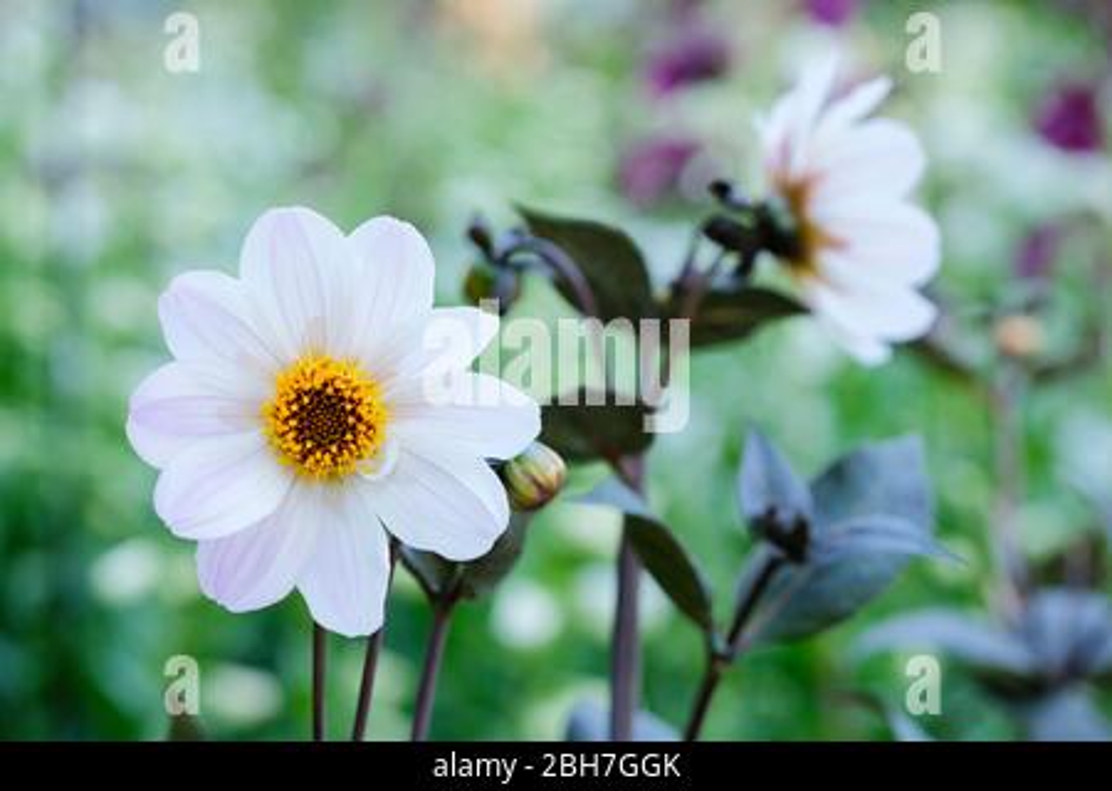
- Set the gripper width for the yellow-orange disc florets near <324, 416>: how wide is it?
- 2.3 centimeters
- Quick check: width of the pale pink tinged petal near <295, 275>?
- 2.0 centimeters
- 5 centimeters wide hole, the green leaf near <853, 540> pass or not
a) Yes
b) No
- a)
